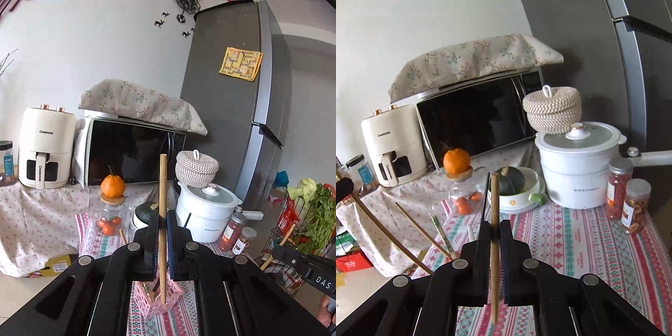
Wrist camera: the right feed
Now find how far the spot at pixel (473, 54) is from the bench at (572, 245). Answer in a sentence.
The actual distance between the bench at (572, 245) and the spot at pixel (473, 54) is close to 618 mm.
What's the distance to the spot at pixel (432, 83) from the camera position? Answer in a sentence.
The distance between the lens and the spot at pixel (432, 83) is 516 mm.
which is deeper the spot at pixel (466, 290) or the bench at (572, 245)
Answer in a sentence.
Measured from the camera, the farther of the spot at pixel (466, 290) and the bench at (572, 245) is the bench at (572, 245).
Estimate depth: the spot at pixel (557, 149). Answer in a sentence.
The spot at pixel (557, 149) is at a depth of 430 mm.
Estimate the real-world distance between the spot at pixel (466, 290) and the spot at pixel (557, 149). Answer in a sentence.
The 3D distance between the spot at pixel (466, 290) and the spot at pixel (557, 149) comes to 402 mm.
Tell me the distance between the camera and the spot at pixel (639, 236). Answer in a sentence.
The spot at pixel (639, 236) is at a depth of 347 mm.
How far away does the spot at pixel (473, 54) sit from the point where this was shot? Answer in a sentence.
From the lens, the spot at pixel (473, 54) is about 538 mm away.
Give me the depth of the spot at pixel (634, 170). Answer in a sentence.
The camera's distance to the spot at pixel (634, 170) comes out to 525 mm.
